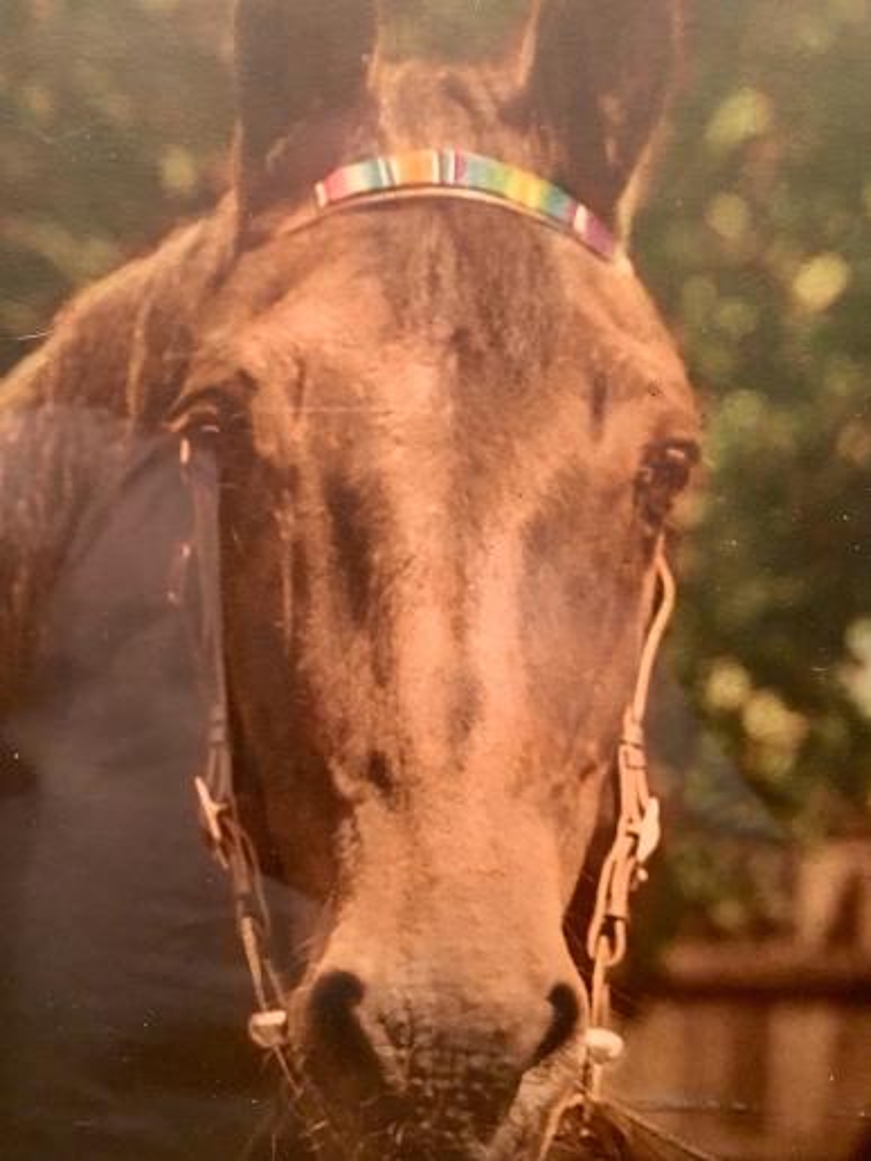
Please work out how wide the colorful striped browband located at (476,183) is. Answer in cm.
about 2 cm
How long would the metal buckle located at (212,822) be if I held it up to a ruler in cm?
about 5 cm
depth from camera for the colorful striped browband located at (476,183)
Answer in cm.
about 138 cm
